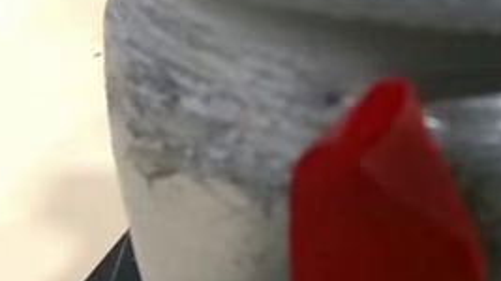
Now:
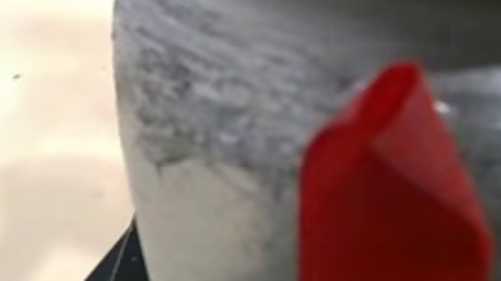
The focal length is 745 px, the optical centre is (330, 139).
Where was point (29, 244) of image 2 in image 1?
[93, 218]
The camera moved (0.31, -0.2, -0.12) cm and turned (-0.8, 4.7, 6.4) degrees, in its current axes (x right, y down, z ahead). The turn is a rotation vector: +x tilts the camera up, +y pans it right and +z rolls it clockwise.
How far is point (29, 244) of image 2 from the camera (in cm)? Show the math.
In image 1: (93, 218)
Lens distortion: small
Corrected for the turn = (93, 218) rotated by (0.8, -4.7, -6.4) degrees = (34, 240)
Parallax in x = 34 - 29 = 5 px, too small to triangulate
Depth by eye ~ 28.4 cm
